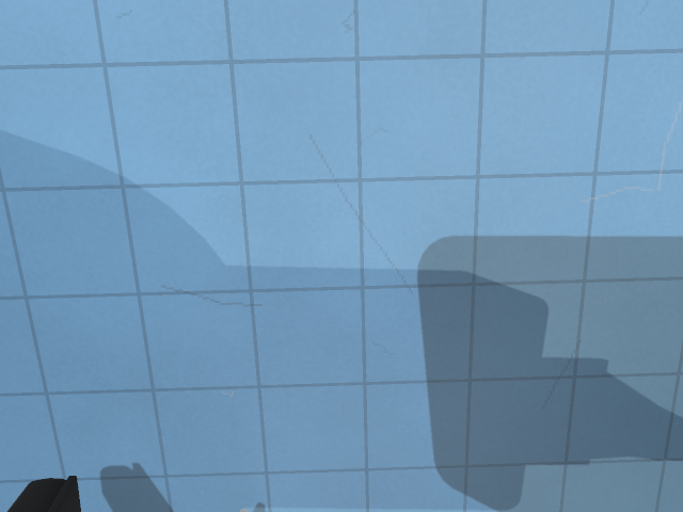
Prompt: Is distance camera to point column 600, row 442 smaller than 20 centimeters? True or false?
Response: true

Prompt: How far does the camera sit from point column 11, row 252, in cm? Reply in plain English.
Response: Roughly 12.3 centimeters from the viewpoint.

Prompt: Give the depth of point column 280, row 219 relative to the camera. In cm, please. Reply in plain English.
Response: Depth: 12.1 centimeters.

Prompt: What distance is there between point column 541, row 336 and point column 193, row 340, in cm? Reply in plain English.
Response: The distance is about 6.1 centimeters.

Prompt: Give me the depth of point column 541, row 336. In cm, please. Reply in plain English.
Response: The camera is 12.9 centimeters from point column 541, row 336.

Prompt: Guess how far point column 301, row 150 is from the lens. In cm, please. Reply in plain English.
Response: It's roughly 11.7 centimeters from the lens.

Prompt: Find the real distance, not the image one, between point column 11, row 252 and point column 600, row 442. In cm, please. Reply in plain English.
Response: Around 11.1 centimeters, point to point.

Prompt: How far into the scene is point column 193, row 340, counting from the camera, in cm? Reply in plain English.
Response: I'd estimate 13.0 centimeters.

